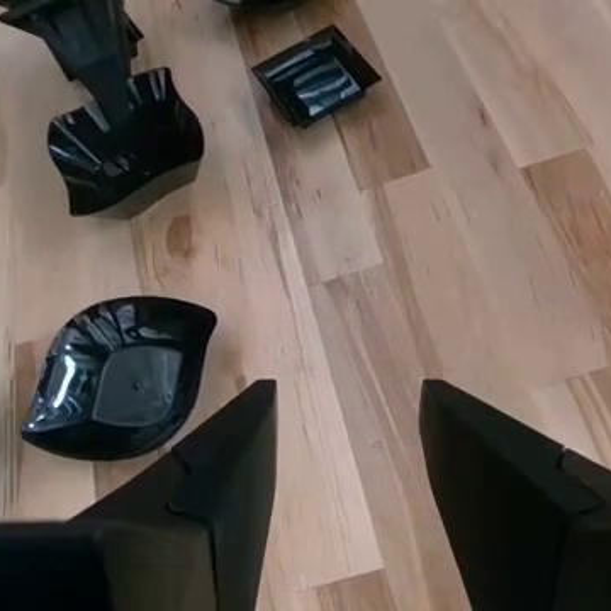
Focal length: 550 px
For the TCP to aim directly at the glossy black square plate near (318, 77), the required in-plane correction is 0.3 centimeters to the left and 6.8 centimeters up.
The forward distance from the fingertips along the approach axis to the glossy black square plate near (318, 77) is 27.7 centimeters.
